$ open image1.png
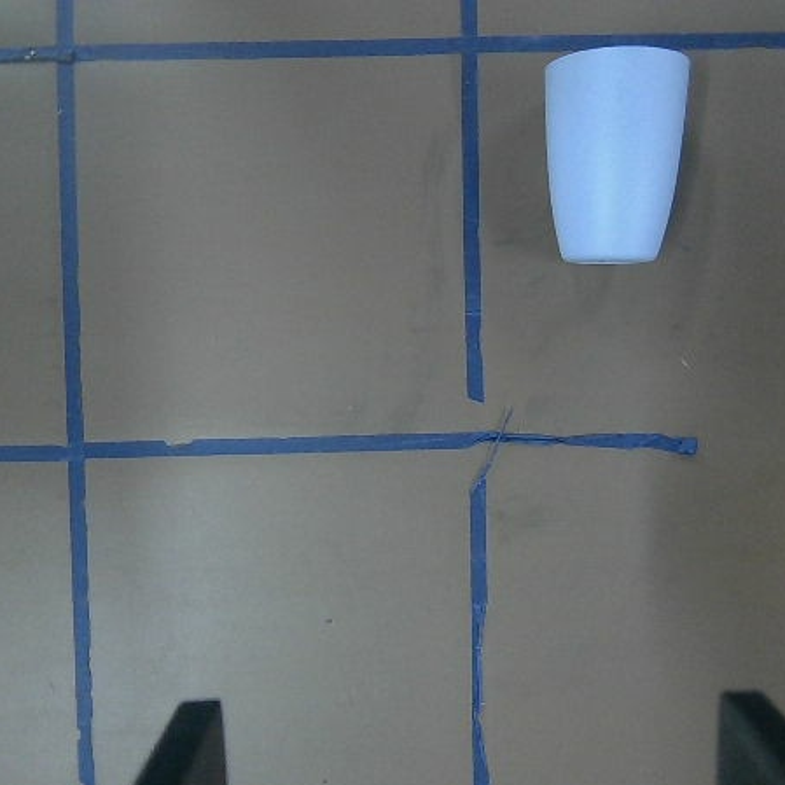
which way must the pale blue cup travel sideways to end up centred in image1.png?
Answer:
Left
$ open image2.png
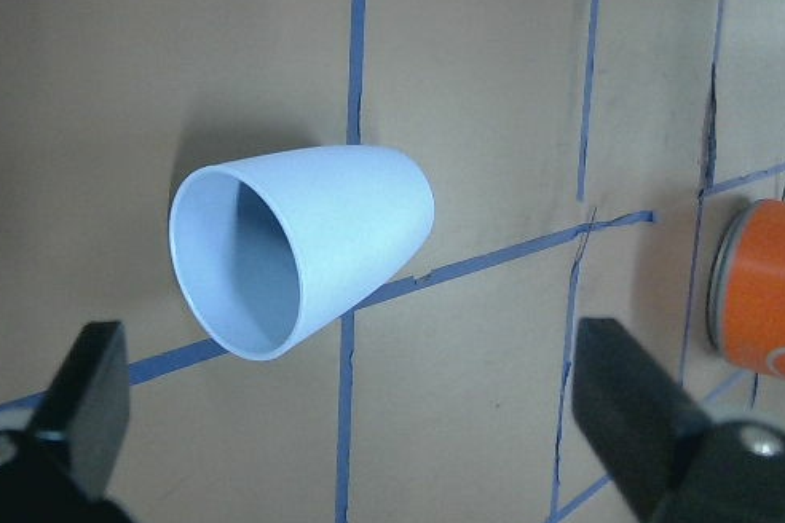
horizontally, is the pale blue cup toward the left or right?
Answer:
Left
